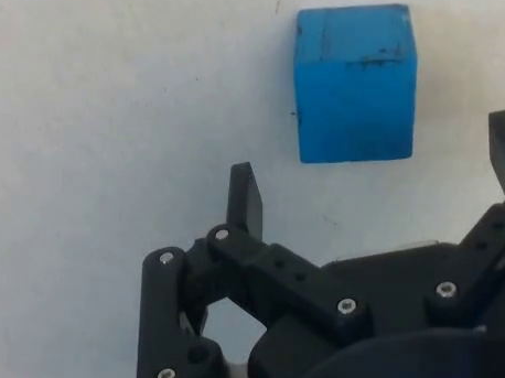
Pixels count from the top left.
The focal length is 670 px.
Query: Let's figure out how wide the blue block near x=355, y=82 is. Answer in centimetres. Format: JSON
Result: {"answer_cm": 4.9}
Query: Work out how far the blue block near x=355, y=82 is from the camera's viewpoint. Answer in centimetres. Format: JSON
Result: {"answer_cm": 27.0}
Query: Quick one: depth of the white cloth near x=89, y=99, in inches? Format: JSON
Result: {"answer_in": 13.4}
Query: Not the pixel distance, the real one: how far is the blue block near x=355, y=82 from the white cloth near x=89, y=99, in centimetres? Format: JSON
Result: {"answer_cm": 14.6}
